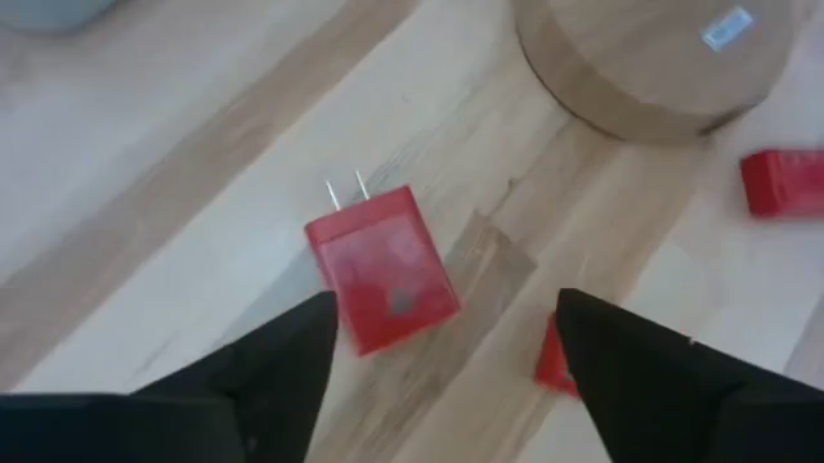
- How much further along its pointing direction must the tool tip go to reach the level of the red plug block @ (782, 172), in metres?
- Roughly 0.119 m.
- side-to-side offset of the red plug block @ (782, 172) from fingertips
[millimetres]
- 183 mm to the right.
